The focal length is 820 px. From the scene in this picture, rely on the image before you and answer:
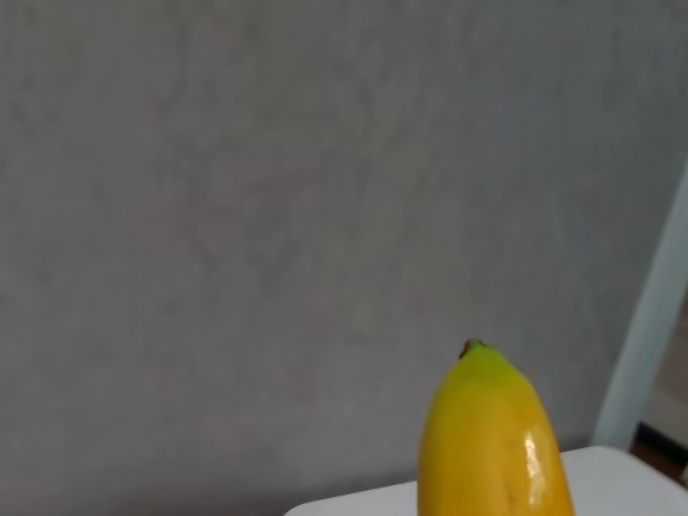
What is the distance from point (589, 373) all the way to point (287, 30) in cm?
48.8

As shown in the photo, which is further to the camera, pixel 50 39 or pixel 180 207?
pixel 180 207

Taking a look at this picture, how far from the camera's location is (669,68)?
0.72m

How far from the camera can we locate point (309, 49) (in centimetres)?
51.5

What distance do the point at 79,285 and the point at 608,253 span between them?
0.49m

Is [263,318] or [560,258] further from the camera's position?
[560,258]

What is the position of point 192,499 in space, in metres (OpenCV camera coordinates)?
(-0.110, 0.175, 0.595)

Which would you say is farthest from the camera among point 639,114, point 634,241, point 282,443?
point 634,241

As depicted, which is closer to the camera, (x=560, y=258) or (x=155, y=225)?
(x=155, y=225)

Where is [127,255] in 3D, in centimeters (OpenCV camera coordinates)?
(-13.1, -0.2, 49.6)

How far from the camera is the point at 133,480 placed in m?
0.56

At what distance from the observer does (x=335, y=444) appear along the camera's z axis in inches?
25.91

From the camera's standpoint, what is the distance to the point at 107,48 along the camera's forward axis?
444 millimetres

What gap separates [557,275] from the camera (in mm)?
735

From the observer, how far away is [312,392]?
2.044 feet

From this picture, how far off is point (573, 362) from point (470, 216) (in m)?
0.23

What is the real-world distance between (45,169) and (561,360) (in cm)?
51.8

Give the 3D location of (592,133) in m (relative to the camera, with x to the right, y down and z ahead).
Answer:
(0.203, -0.102, 0.692)

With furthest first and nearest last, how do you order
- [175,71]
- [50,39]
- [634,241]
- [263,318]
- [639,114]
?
[634,241]
[639,114]
[263,318]
[175,71]
[50,39]

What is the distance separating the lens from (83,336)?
1.636ft

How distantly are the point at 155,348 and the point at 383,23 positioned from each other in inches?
10.15

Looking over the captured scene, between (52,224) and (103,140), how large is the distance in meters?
0.06

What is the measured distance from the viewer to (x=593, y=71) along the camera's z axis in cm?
66.6
